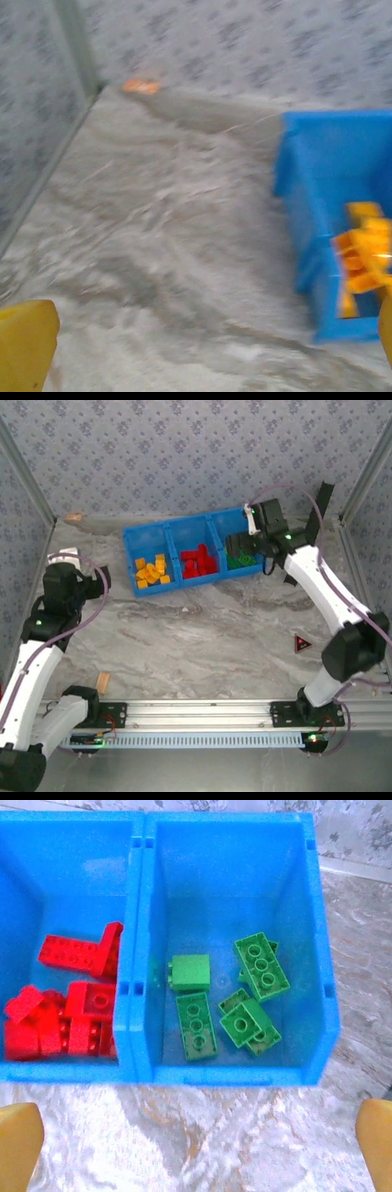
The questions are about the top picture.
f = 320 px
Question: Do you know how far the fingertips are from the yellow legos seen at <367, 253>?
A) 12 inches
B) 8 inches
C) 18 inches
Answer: A

